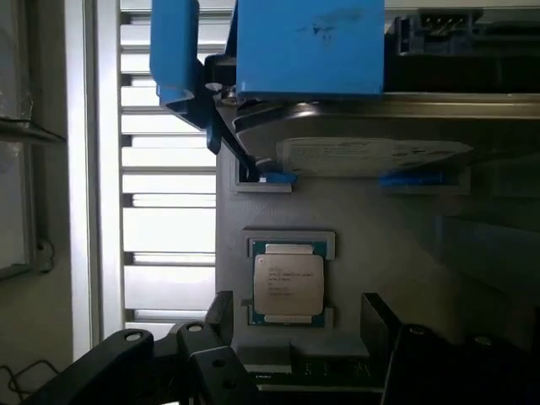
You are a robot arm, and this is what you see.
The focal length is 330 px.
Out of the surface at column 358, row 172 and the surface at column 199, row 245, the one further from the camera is the surface at column 199, row 245.
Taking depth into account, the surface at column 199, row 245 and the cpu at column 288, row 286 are sixty-six millimetres apart.
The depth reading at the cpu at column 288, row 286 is two hundred millimetres.
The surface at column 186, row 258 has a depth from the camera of two hundred twenty-three millimetres.
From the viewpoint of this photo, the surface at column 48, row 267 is one thousand fifty-seven millimetres away.
